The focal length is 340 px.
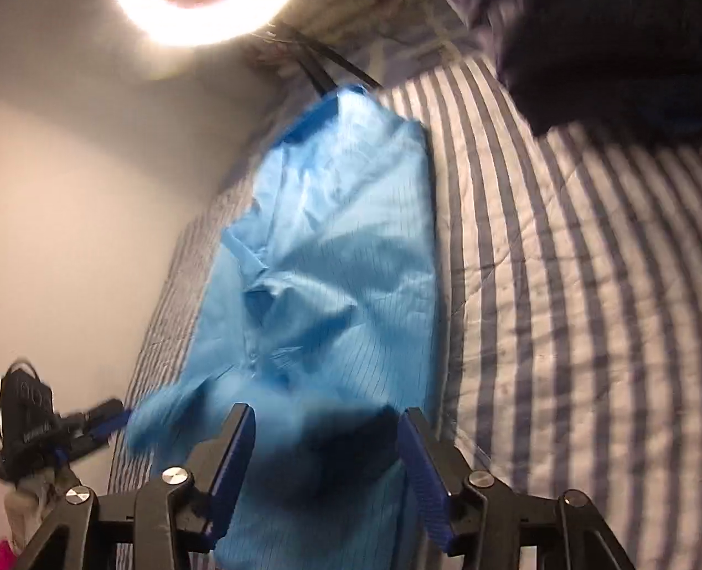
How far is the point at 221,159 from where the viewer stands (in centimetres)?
83.6

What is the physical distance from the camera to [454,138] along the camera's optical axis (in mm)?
301

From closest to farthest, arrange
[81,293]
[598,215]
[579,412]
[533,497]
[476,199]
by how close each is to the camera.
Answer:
[533,497] → [579,412] → [598,215] → [476,199] → [81,293]

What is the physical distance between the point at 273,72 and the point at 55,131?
773mm

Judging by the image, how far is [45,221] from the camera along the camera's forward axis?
18.56 inches

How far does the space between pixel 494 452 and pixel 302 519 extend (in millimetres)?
114

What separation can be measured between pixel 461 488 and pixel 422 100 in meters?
0.40

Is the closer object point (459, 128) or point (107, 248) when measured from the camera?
point (459, 128)

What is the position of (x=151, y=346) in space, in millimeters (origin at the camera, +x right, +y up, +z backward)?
(-369, -110, -551)

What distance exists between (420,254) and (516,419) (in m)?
0.12

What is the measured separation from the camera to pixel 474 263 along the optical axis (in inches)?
9.02

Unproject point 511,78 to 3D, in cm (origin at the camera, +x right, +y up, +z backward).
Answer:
(10.1, 12.9, -16.7)

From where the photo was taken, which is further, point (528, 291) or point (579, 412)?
point (528, 291)

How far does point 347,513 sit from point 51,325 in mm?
661

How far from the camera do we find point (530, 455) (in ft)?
0.48

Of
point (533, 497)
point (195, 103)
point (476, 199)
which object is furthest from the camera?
point (195, 103)

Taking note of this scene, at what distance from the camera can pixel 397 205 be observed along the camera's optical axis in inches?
9.99

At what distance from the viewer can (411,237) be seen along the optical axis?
231 millimetres

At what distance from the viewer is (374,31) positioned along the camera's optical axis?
2.264ft

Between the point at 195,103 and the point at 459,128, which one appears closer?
the point at 459,128

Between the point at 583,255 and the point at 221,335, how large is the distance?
32.1cm

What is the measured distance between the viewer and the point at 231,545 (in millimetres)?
165

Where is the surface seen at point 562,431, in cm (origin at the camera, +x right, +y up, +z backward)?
(11.4, -7.3, -14.3)
